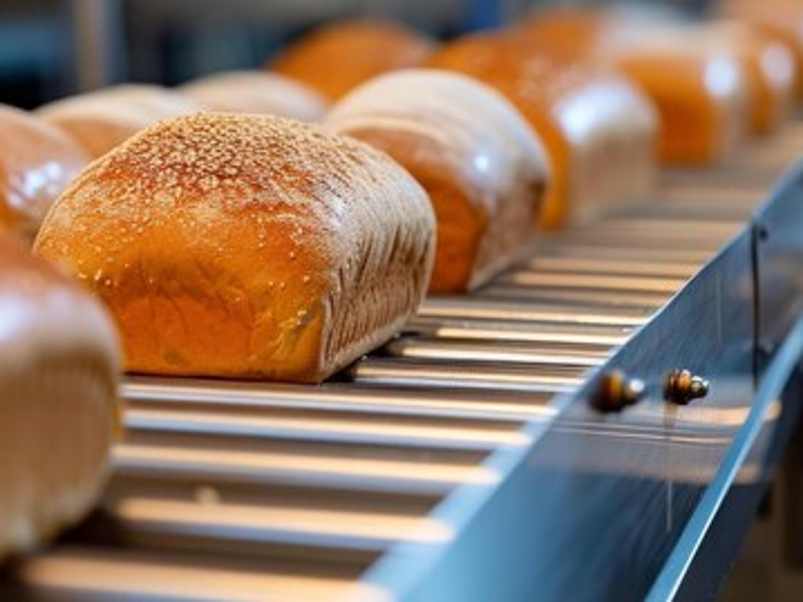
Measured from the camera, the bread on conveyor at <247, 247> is 115.1 cm away.
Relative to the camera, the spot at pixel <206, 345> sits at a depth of 114.7 cm.
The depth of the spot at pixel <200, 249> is 115.2 cm.
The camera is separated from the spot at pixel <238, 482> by 105.2 cm.
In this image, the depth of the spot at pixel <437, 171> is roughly 128.0 cm.
